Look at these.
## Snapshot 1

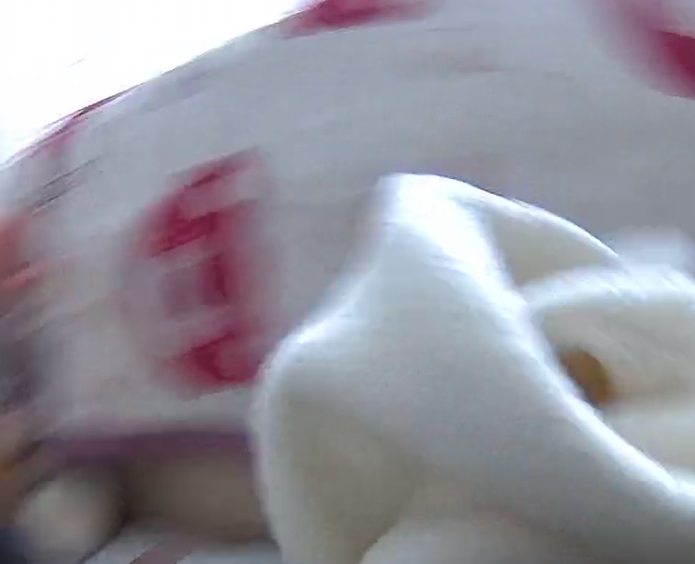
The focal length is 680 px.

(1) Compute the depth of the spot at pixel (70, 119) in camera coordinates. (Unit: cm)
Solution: 80.3
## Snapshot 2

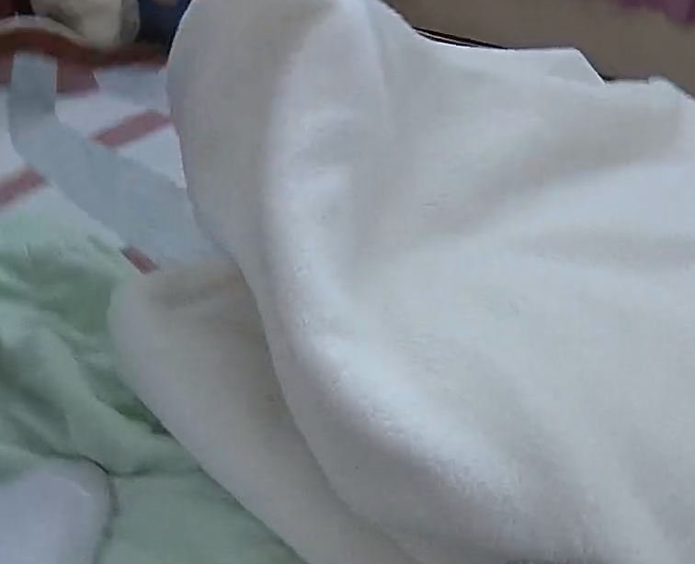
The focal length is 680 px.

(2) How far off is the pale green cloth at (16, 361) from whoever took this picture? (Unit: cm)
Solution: 32.1
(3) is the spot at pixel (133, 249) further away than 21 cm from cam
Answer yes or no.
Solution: yes
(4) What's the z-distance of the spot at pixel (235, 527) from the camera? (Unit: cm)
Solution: 23.7
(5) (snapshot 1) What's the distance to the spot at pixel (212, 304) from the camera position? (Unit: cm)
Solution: 66.7
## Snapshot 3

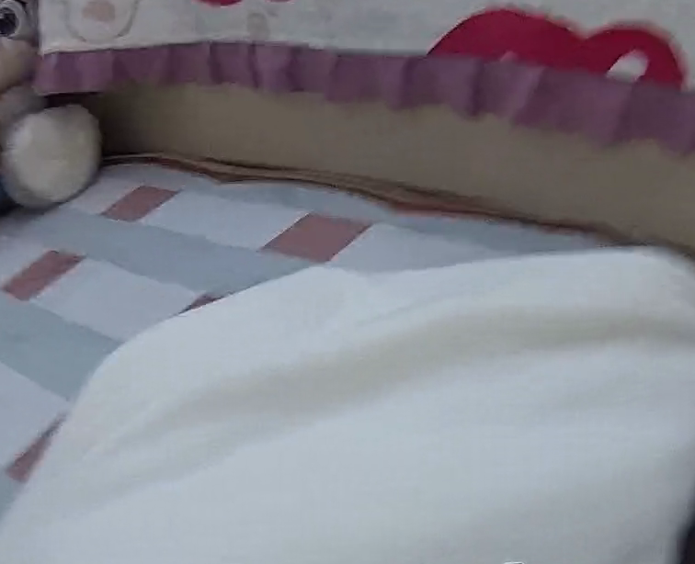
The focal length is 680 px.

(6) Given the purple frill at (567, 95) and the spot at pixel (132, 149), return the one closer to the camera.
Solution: purple frill at (567, 95)
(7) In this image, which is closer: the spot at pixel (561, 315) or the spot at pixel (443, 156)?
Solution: spot at pixel (561, 315)
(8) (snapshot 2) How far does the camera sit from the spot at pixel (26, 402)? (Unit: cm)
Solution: 30.6
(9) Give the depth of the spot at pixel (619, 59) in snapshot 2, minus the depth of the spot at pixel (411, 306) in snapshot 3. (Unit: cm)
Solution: 29.9
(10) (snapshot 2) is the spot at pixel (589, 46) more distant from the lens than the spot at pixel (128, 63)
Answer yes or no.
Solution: no
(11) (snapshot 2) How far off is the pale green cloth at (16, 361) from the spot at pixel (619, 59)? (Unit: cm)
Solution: 55.0
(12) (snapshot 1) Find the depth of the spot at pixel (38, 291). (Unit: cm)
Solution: 76.8
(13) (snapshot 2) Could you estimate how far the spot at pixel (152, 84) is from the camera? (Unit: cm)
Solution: 69.8
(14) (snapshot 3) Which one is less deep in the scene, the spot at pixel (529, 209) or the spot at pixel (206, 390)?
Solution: spot at pixel (206, 390)
